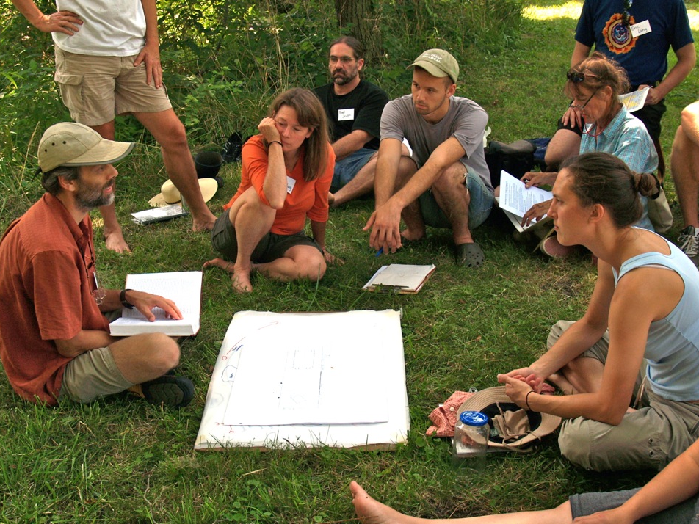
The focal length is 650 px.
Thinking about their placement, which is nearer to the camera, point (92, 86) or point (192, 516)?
point (192, 516)

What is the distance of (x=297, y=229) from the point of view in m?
3.75

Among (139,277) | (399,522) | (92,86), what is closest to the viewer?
(399,522)

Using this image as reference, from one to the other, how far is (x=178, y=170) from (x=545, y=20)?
7.87 metres

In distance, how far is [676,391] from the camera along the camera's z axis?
7.25ft

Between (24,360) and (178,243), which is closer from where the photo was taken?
(24,360)

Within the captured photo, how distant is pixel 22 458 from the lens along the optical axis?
7.84 feet

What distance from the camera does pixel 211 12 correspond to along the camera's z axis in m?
6.19

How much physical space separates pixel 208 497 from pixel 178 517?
4.6 inches

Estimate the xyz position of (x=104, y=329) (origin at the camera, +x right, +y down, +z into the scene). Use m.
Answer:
(-1.01, 0.28, 2.70)

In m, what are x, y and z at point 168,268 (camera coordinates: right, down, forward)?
(-1.07, 0.04, 3.86)

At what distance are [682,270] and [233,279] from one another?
7.40ft

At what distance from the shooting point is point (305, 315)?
3215mm

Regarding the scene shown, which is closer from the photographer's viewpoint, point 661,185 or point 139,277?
point 139,277

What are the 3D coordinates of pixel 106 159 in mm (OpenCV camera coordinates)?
(-922, -388, 2468)

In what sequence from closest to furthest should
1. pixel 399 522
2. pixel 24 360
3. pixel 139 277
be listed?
pixel 399 522, pixel 24 360, pixel 139 277

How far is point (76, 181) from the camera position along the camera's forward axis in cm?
242

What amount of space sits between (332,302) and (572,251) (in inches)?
57.1

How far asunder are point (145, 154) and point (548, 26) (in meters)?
6.77

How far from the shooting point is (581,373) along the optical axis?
2.61m

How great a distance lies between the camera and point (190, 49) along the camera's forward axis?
600 centimetres

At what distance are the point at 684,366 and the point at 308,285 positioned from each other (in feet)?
6.37

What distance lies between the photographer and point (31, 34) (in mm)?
5521
